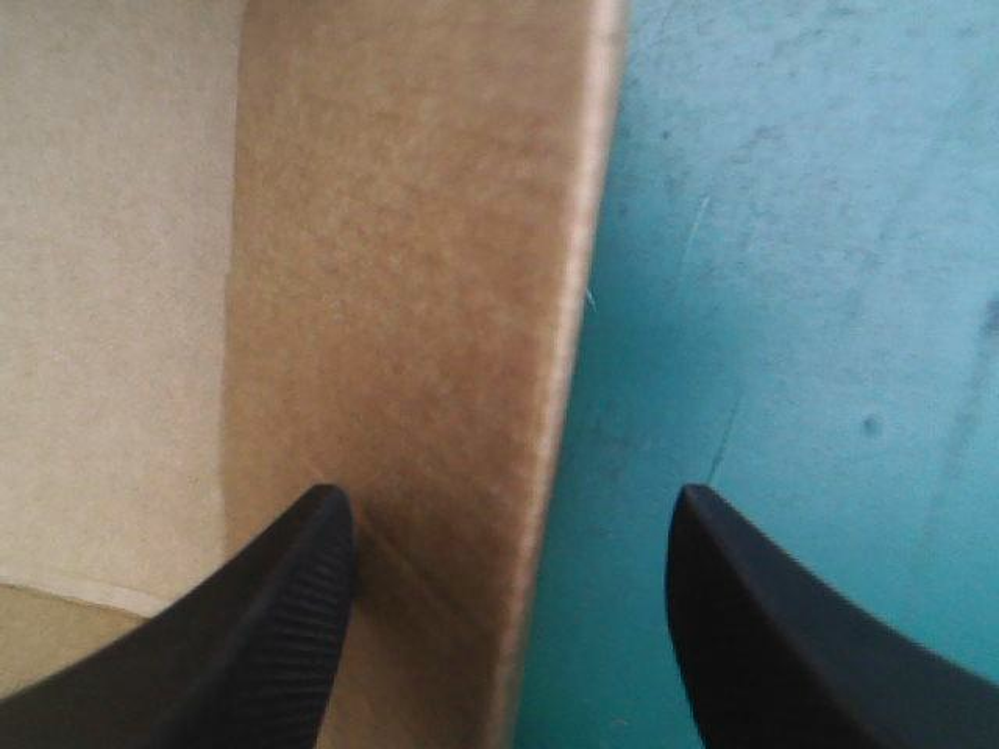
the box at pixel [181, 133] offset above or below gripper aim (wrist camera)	5.2 centimeters up.
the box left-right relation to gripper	Left.
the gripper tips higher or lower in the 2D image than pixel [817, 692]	Higher.
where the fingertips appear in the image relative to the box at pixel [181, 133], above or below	Below.
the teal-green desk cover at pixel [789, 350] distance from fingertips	10.2 centimeters.
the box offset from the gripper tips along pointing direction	10.7 centimeters.
